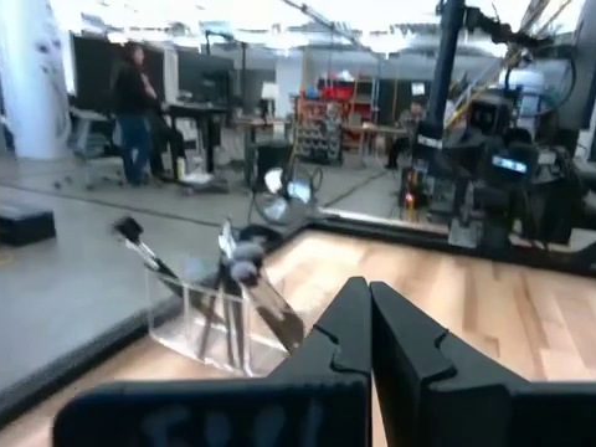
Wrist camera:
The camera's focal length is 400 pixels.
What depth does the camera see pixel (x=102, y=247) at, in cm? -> It's roughly 243.4 centimeters from the lens.
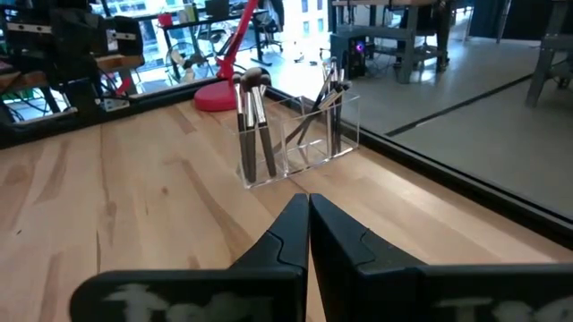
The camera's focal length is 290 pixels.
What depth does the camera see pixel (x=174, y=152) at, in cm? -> It's roughly 48.1 centimeters from the lens.
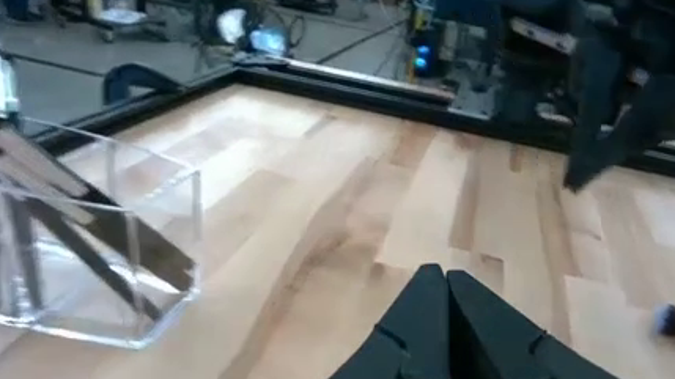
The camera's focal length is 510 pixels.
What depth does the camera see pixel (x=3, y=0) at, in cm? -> It's roughly 392.0 centimeters from the lens.
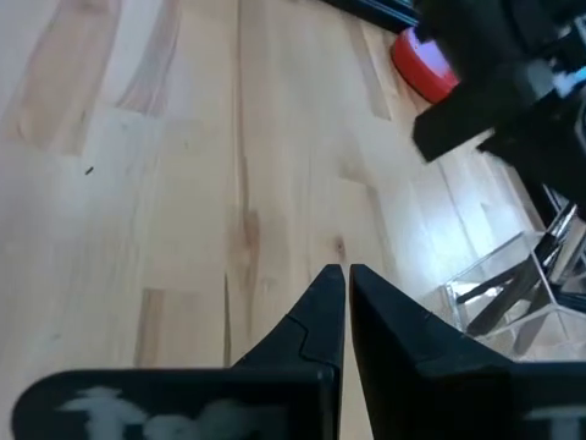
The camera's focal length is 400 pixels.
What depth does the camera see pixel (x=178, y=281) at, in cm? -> It's roughly 22.4 centimeters from the lens.
